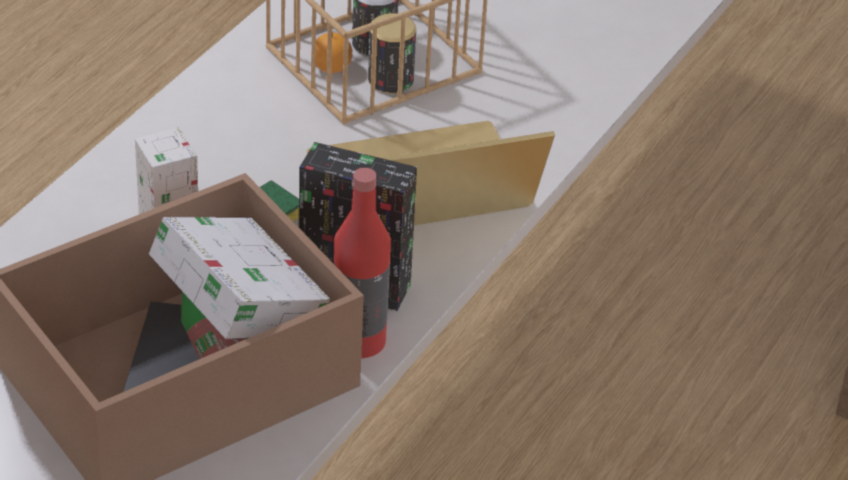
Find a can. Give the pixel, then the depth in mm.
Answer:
[391,55], 3504 mm

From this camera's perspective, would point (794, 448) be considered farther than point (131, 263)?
Yes

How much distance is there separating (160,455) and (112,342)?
264 millimetres

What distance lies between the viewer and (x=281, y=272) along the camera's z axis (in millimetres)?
2983

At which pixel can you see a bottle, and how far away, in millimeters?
[366,260], 2982 millimeters

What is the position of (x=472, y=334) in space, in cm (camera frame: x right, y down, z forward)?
(9.2, 17.9, 420.7)

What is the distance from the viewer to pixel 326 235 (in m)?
3.13

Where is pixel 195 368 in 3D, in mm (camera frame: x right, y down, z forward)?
(-291, 164, 2834)

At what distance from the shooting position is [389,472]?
154.81 inches

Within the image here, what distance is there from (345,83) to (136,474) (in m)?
0.82

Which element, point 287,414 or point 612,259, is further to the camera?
point 612,259

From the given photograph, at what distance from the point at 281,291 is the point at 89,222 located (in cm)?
48.1

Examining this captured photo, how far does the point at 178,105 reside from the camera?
11.526 ft

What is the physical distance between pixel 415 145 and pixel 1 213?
1.27 meters

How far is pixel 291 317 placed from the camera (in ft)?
9.66

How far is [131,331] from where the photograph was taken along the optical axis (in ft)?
10.23

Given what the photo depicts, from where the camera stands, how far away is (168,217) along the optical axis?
9.825 ft

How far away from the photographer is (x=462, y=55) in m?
3.63

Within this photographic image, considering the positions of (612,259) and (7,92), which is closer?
(612,259)
